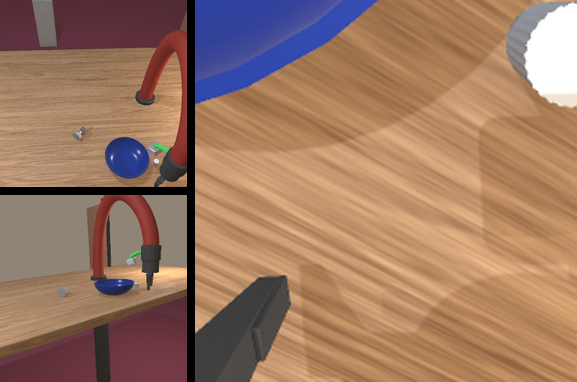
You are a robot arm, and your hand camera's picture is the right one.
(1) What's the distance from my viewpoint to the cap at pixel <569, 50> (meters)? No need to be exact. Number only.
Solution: 0.07
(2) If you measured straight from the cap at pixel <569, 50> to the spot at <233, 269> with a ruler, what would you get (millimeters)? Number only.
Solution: 109
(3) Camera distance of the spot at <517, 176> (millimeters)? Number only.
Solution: 112
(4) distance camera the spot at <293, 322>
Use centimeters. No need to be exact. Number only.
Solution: 14
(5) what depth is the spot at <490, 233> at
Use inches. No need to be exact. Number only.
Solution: 5
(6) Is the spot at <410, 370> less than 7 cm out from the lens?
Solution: No.
